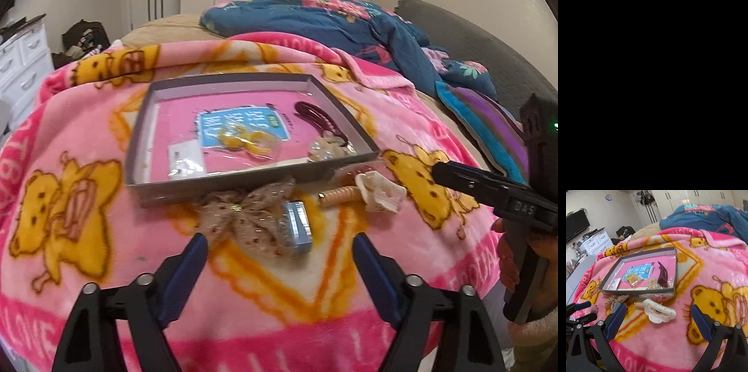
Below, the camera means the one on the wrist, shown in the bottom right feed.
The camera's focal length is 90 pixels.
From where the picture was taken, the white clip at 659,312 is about 17.9 cm away.
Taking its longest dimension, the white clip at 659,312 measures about 6.6 cm.
